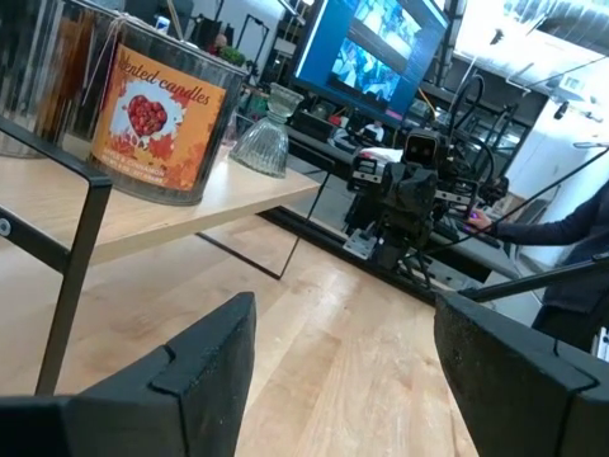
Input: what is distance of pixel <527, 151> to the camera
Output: 167.8 in
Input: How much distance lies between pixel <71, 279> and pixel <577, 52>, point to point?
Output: 196.0 in
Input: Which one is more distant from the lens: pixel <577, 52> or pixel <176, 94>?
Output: Pixel <577, 52>
